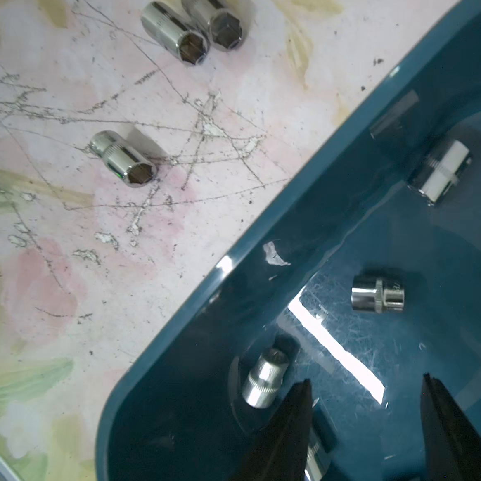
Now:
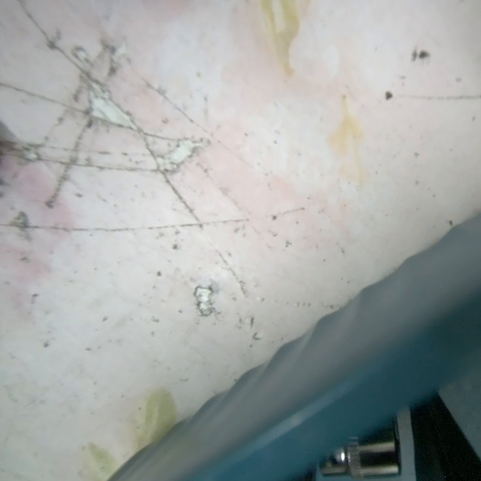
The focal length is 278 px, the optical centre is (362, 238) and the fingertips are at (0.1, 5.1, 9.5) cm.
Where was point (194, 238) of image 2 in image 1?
[260, 195]
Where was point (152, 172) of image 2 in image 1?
[236, 159]
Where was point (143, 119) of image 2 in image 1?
[230, 130]
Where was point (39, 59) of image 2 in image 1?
[178, 109]
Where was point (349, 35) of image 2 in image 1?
[337, 60]
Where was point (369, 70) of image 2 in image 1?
[350, 77]
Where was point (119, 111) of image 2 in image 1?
[217, 128]
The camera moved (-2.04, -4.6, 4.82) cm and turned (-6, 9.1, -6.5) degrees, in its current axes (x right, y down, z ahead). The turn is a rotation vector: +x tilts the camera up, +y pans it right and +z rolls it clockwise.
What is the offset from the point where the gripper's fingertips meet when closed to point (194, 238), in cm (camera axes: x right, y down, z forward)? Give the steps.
In image 1: (260, 195)
Lens distortion: small
With the camera's turn undone = (260, 195) rotated by (6, -9.1, 6.5) degrees = (211, 145)
Disparity in y = 145 - 238 = -93 px
Pixels from centre = 145 - 238 = -93 px
Depth = (focal length · move down - pixels from centre · move ahead) / disparity = (278 · (-4.6) - (-93) · 4.82) / (-93) = (-1278.8 - (-448.26)) / (-93) = -830.54 / (-93) = 8.9 cm
Right of the camera = (x - centre x) · depth / focal length = (194 - 362) · 8.9 / 278 = -5.4 cm
Down from the camera = (y - centre y) · depth / focal length = (238 - 238) · 8.9 / 278 = 0.0 cm
From the fingertips = (right, down, depth) - fingertips = (-5.4, 0.0, 8.9) - (0.1, 5.1, 9.5) = (-5.5, -5.1, -0.6) cm
Between the fingers? no
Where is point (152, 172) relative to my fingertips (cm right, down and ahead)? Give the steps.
In image 1: (236, 159)
Lens distortion: small
With the camera's turn undone = (236, 159) rotated by (6, -9.1, 6.5) degrees = (185, 99)
Disparity in y = 99 - 172 = -73 px
Pixels from centre = 99 - 238 = -139 px
Depth = (focal length · move down - pixels from centre · move ahead) / disparity = (278 · (-4.6) - (-139) · 4.82) / (-73) = (-1278.8 - (-669.98)) / (-73) = -608.82 / (-73) = 8.3 cm
Right of the camera ≈ -6.3 cm
Down from the camera ≈ -1.8 cm
From the fingertips = (right, down, depth) - fingertips = (-6.3, -1.8, 8.3) - (0.1, 5.1, 9.5) = (-6.4, -6.9, -1.2) cm
Between the fingers? no
